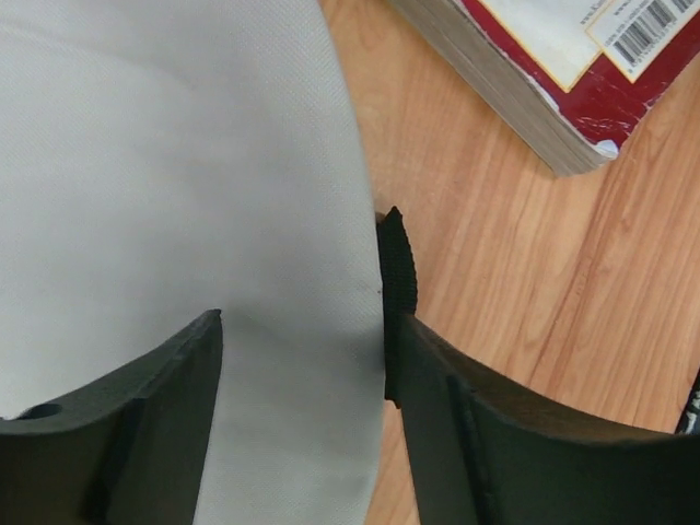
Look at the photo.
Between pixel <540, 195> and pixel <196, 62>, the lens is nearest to pixel <196, 62>.
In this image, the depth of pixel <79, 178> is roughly 0.15 metres.
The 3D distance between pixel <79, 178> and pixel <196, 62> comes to 0.05 metres.
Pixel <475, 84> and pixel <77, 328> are 0.17 metres apart.
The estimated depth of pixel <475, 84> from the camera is 0.18 metres.
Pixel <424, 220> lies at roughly 0.19 metres from the camera.
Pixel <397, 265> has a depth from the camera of 0.16 metres.
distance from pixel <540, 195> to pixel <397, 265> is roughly 0.07 metres
